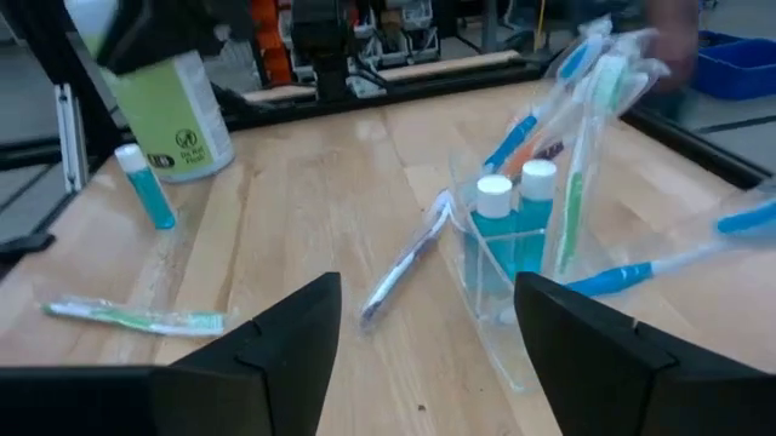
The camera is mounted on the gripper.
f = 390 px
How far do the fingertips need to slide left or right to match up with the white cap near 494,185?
0.055 m right
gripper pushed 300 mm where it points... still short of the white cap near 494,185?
no
